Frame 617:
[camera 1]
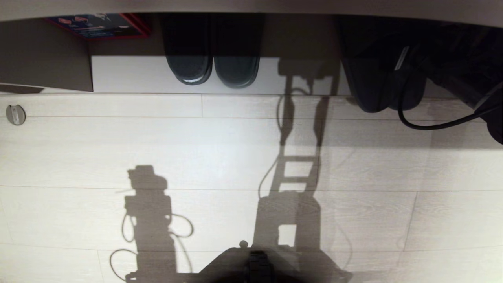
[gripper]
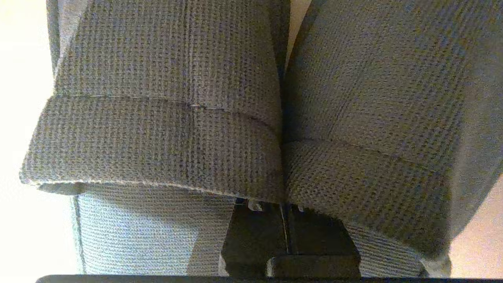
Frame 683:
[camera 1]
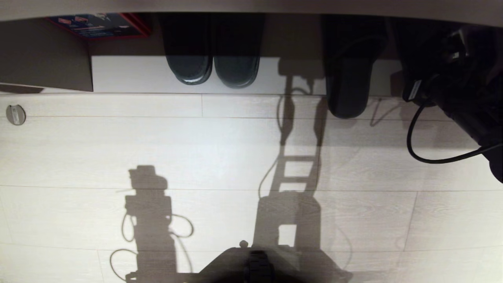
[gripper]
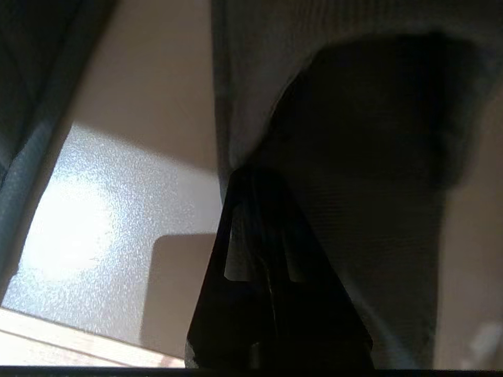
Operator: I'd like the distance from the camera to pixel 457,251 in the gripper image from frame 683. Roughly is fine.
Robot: 6 inches
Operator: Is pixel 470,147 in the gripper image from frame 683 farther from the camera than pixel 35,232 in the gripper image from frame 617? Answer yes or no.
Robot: No
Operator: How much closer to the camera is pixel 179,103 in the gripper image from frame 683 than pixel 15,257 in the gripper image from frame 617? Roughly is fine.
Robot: 4 inches
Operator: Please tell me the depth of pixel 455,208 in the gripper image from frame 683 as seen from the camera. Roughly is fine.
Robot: 6 inches
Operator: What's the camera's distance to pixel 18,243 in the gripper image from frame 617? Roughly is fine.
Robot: 9 inches
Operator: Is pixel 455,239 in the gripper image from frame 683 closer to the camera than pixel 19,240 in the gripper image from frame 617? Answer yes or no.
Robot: Yes
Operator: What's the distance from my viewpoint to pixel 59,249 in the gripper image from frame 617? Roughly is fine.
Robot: 9 inches
